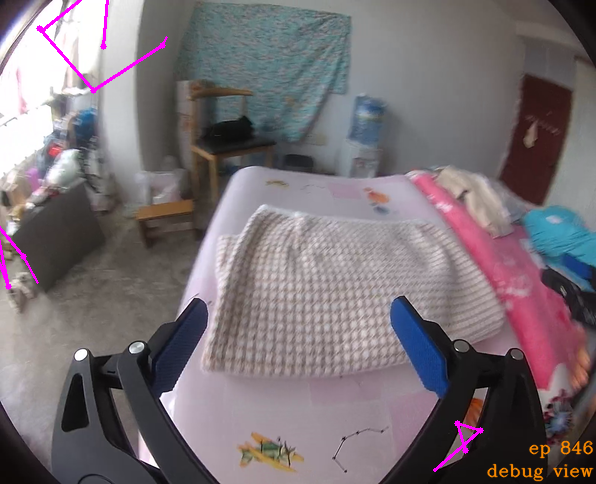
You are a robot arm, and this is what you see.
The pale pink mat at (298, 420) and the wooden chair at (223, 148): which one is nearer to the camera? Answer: the pale pink mat
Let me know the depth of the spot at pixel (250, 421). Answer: 7.2 inches
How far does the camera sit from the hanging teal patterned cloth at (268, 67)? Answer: 50.6 inches
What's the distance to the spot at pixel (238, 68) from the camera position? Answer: 49.6 inches
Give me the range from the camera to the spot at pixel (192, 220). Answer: 38.0 inches
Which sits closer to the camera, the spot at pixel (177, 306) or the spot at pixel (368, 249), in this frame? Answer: the spot at pixel (368, 249)
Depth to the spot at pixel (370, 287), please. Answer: 11.2 inches
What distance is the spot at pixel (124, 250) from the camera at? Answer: 36.4 inches
